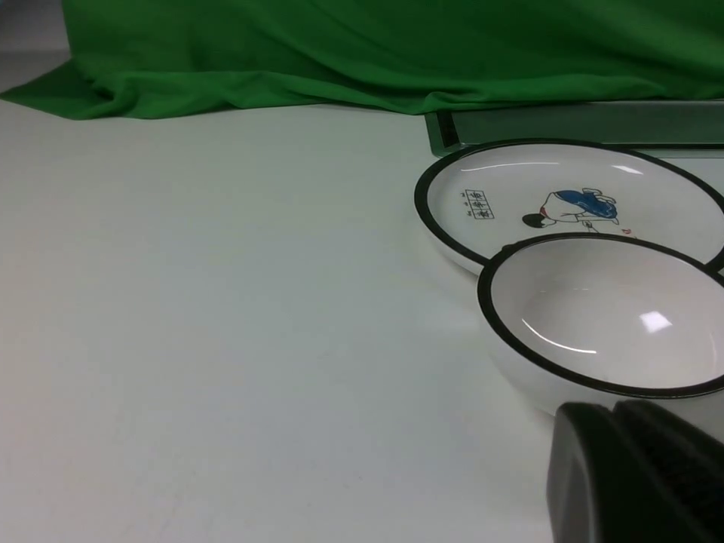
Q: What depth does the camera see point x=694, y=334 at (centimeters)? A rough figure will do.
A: About 30cm.
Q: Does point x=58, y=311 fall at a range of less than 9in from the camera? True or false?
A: False
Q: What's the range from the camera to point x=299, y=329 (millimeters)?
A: Somewhere near 353mm.
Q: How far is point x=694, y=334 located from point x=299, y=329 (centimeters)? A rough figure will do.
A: Around 18cm, point to point.
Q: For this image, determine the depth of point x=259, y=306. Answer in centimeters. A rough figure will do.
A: Close to 37cm.
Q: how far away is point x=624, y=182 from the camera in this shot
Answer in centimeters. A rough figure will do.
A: I'd say 47cm.
